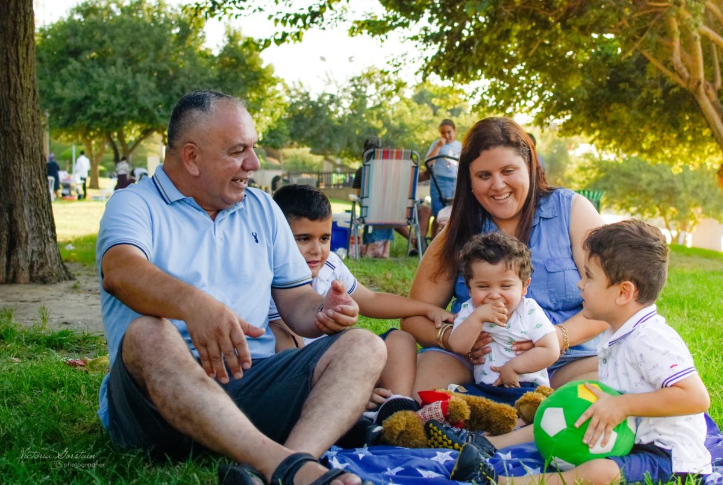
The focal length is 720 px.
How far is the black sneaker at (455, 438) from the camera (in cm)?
293.9
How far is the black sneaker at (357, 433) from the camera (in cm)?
312.7
